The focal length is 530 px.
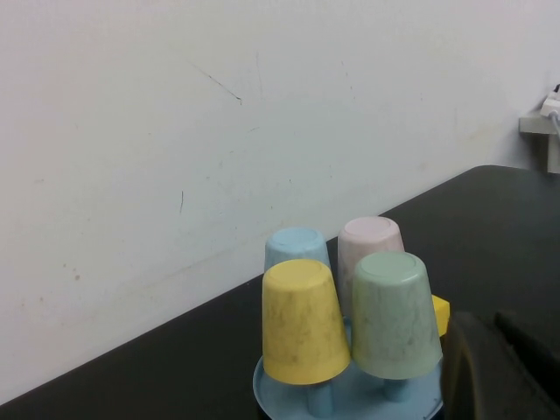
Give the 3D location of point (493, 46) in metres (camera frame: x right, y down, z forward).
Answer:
(0.403, -0.322, 1.027)

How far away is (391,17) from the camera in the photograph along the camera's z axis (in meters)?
0.814

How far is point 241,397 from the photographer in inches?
19.84

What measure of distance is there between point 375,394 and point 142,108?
0.379 meters

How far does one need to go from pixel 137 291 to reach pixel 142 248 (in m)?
0.053

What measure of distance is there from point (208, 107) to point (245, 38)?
0.315 ft

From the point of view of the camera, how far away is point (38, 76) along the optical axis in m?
0.507

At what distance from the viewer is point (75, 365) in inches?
23.54

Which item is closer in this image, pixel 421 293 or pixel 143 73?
pixel 421 293

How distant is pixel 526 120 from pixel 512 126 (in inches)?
2.50

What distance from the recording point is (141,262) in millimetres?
626

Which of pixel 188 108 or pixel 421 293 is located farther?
pixel 188 108

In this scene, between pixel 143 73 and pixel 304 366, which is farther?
pixel 143 73

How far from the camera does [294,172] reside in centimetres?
75.9

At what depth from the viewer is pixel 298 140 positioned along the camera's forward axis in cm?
74.8

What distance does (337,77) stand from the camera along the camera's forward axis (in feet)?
2.525

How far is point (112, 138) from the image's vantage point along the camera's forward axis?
56.9 centimetres

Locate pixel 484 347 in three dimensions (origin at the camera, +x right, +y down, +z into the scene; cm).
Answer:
(3.6, 2.4, 9.6)

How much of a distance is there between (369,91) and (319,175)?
0.156m

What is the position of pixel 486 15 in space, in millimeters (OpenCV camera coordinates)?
(376, -368, 987)

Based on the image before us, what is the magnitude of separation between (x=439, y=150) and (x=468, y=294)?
0.419 metres
